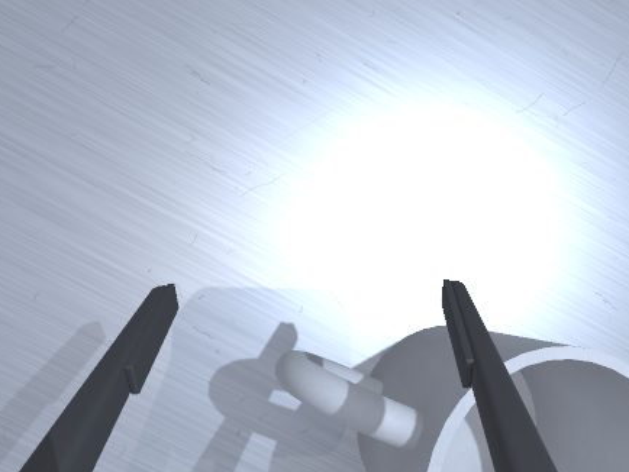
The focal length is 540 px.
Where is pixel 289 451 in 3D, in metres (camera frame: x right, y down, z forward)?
(-0.008, 0.075, 0.197)

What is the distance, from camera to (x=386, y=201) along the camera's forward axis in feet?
0.685

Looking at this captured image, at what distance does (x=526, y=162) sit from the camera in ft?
0.710

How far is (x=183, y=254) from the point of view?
200 millimetres

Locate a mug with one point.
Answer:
[573, 410]

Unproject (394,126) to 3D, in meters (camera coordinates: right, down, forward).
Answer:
(0.032, -0.044, 0.212)

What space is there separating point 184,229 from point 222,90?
0.055m

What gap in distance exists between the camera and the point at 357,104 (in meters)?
0.212

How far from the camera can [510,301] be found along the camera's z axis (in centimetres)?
21.0

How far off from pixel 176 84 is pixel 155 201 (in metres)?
0.045

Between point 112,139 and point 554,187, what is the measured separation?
17.5 centimetres

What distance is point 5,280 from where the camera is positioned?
19.3cm

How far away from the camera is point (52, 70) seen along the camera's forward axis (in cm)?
20.1

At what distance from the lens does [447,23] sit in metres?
0.219

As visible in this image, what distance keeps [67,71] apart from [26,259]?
69 millimetres
